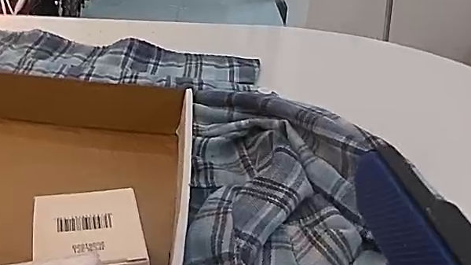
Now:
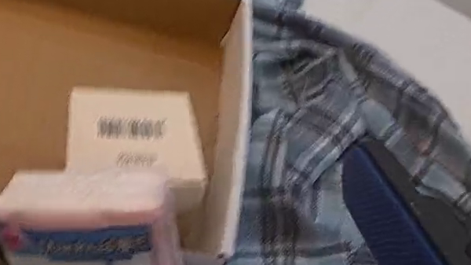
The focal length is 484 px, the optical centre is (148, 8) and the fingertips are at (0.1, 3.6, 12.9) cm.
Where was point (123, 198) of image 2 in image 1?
out of view
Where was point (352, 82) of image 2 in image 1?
[300, 146]
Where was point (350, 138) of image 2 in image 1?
[297, 198]
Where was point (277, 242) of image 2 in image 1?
out of view
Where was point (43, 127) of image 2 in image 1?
[15, 229]
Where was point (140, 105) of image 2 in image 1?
[91, 203]
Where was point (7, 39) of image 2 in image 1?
out of view
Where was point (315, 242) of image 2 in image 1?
out of view
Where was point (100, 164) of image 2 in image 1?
[59, 253]
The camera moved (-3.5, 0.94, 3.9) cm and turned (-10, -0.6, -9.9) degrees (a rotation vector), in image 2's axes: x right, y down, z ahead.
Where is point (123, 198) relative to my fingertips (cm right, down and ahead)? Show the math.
Match in image 1: out of view, so can't triangulate
Depth by eye ~ 12.3 cm
Right of the camera ~ -0.7 cm
Down from the camera ~ 5.1 cm
From the fingertips = (right, down, depth) - fingertips = (-0.7, 5.1, 12.3) - (0.1, 3.6, 12.9) = (-0.8, 1.5, -0.6) cm
Is that point where the fingertips would close? maybe
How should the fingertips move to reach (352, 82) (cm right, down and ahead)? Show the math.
Match in image 1: (300, 146)
Lens distortion: too large to triangulate
Depth by eye ~ 28.4 cm
Right of the camera ~ 12.9 cm
Down from the camera ~ 4.7 cm
From the fingertips = (right, down, depth) - fingertips = (12.9, 4.7, 28.4) - (0.1, 3.6, 12.9) = (12.8, 1.1, 15.5) cm
Is that point where the fingertips would close? no
